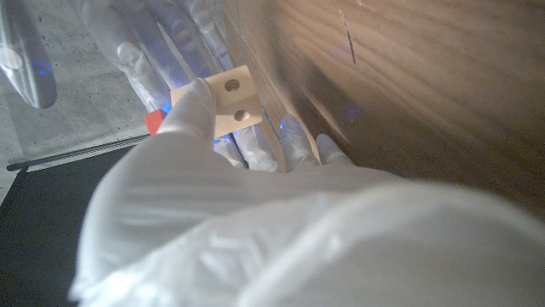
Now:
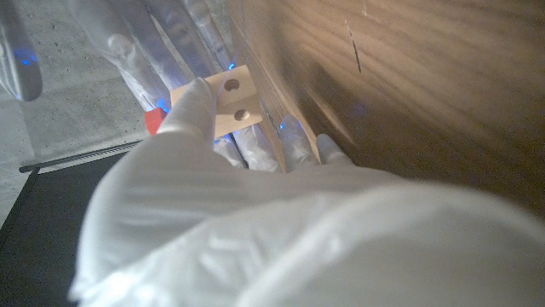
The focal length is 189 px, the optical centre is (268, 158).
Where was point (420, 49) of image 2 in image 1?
[414, 36]
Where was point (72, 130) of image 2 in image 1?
[62, 126]
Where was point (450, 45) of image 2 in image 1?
[443, 32]
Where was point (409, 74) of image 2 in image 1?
[403, 63]
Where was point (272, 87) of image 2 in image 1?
[266, 82]
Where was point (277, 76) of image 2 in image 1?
[272, 70]
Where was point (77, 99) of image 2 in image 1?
[67, 95]
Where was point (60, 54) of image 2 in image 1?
[47, 48]
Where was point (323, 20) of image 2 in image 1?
[317, 11]
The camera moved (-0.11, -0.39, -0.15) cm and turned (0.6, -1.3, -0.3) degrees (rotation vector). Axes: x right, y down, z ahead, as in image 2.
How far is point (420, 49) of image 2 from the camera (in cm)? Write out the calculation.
Same point in image 1: (414, 36)
Lens distortion: small, but non-square pixels can throw off triangulation
Depth ~ 9.5 cm
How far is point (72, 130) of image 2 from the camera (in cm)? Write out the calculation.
Same point in image 1: (62, 126)
Lens distortion: small
With the camera's turn undone = (62, 126) rotated by (-0.6, 1.3, 0.3) degrees = (72, 128)
Disparity in y = 128 - 130 = -2 px, too small to triangulate
Depth ~ 67.9 cm
